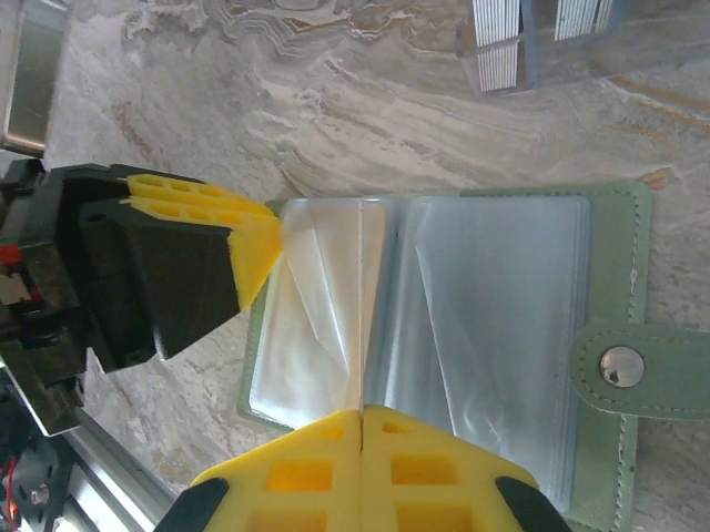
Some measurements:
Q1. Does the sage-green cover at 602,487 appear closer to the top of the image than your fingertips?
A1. No.

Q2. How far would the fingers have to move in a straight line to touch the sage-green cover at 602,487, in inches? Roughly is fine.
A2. 3 in.

